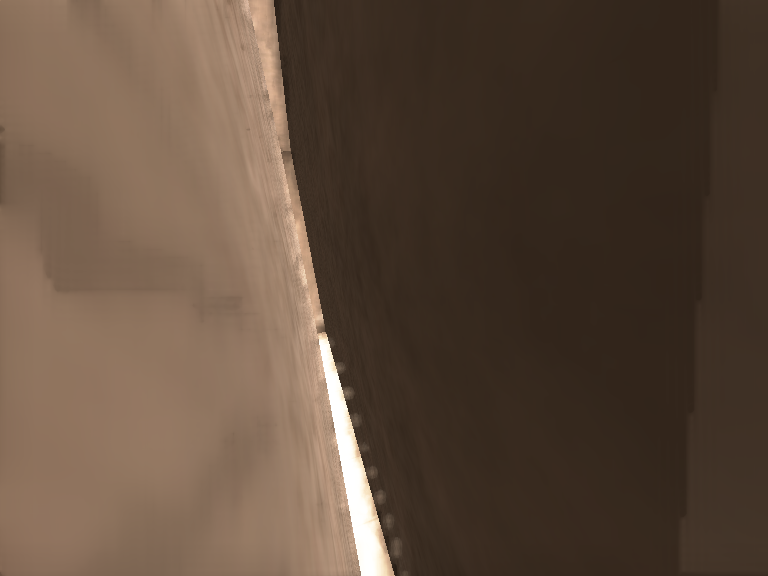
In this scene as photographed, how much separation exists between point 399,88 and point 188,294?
0.239 metres

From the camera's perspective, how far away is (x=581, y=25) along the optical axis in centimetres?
8.9

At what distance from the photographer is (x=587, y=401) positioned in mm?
113

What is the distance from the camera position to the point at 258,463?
0.075 metres

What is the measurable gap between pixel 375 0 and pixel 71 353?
1.066 feet

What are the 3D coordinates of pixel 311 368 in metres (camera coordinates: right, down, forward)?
(-0.115, 0.128, 0.442)

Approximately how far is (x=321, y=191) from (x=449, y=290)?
842 mm

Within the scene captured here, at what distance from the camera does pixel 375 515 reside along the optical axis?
1.284m

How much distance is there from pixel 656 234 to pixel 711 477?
0.071 meters

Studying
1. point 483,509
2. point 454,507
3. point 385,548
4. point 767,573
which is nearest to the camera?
point 767,573

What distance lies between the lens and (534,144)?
0.373ft

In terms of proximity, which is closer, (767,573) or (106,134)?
(106,134)

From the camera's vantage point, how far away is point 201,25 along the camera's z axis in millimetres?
115

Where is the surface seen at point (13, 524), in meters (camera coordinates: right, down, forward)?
(-0.025, 0.016, 0.019)

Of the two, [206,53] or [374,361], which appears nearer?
[206,53]

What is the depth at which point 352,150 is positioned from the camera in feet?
1.351

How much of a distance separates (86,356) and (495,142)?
0.156 meters

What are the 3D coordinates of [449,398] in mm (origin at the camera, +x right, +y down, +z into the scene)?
(58, 97, 245)

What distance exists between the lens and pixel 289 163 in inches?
140.66

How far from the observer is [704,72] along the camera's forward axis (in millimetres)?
66

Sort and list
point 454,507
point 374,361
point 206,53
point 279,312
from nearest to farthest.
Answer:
point 206,53, point 279,312, point 454,507, point 374,361

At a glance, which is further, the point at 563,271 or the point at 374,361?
the point at 374,361

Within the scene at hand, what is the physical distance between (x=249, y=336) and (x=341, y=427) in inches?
81.63
